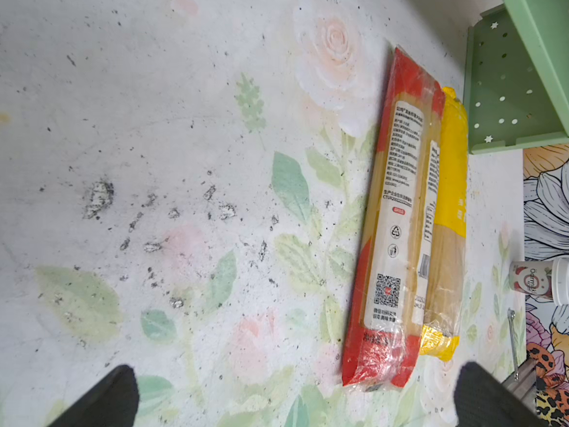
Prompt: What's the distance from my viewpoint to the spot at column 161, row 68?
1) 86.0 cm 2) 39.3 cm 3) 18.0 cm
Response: 3) 18.0 cm

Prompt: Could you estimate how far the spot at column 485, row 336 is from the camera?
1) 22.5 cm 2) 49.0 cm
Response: 2) 49.0 cm

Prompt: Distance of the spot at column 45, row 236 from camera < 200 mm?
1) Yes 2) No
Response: 1) Yes

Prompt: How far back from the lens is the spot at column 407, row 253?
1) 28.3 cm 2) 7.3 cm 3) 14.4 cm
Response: 1) 28.3 cm

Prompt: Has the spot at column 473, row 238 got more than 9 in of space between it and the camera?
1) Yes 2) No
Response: 1) Yes

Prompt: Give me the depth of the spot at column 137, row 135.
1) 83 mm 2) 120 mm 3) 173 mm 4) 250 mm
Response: 3) 173 mm

